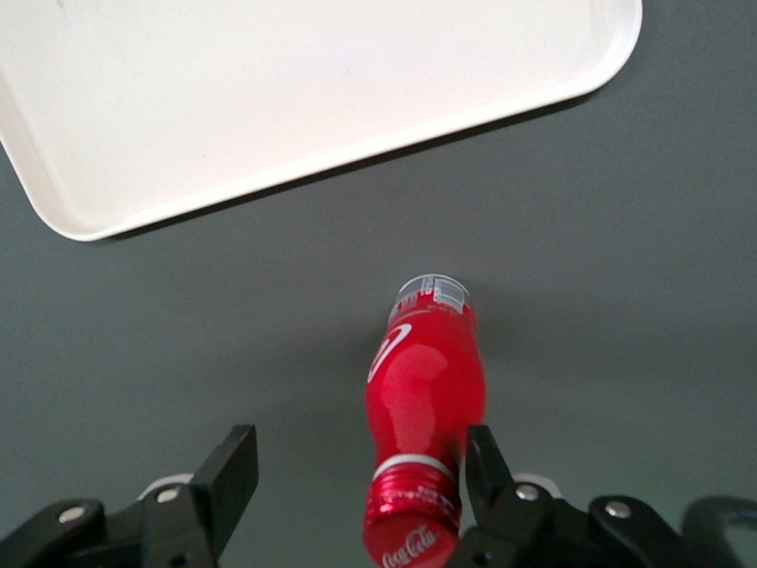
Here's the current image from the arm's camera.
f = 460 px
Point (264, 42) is 0 cm above the table.
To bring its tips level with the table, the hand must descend 15 cm.
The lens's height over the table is 28 cm.
